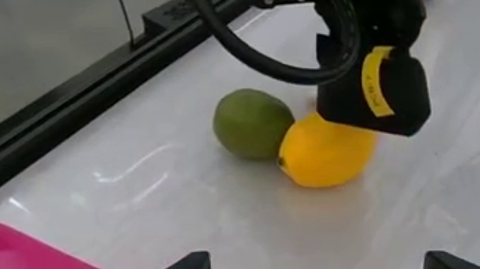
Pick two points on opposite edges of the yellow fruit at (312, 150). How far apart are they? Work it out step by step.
True span: about 5.9 cm
Endpoints: (284, 141), (364, 167)
Span in the image = sqrt((364 - 284)^2 + (167 - 141)^2) = 84 px
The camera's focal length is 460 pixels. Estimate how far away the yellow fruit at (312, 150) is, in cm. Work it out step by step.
Depth = focal length * true span / span in the image = 460 * 5.9 / 84 = 32.3 cm
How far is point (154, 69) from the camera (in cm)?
41.1
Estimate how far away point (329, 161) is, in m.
0.311
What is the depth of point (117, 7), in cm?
207.9
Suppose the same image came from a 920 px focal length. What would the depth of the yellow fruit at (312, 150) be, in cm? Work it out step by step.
Depth = focal length * true span / span in the image = 920 * 5.9 / 84 = 64.6 cm
